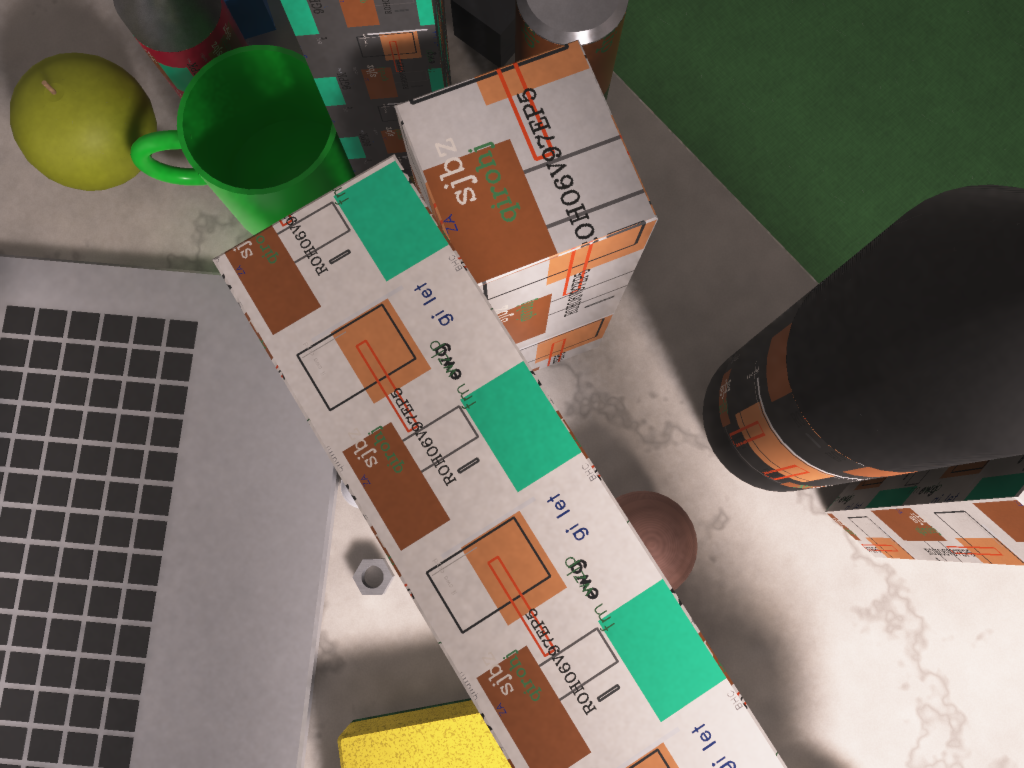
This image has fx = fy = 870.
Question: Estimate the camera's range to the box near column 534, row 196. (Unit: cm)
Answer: Roughly 30.6 cm.

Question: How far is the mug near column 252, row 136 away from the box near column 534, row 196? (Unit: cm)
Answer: Roughly 29.1 cm.

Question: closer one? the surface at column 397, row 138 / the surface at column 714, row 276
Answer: The surface at column 397, row 138.

